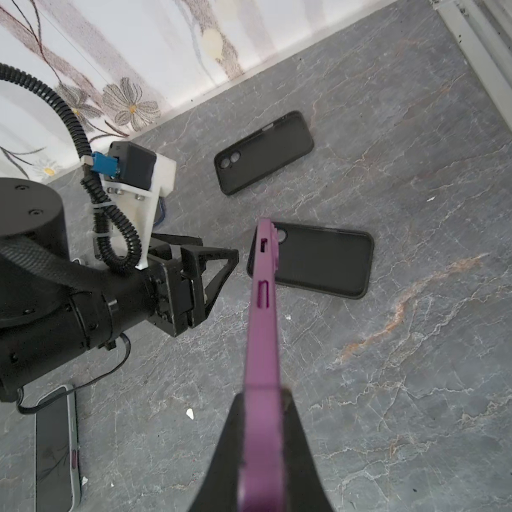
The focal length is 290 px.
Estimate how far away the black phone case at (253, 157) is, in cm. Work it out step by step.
True size: about 15.2 cm
Opposite edges: (217, 177), (308, 127)
Size in pixels = sqrt((308 - 217)^2 + (177 - 127)^2) = 104 px
Distance from the camera = focal length * true size / size in pixels = 290 * 15.2 / 104 = 42.4 cm
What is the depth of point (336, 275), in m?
0.34
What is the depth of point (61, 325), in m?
0.20
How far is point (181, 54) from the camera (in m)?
0.51
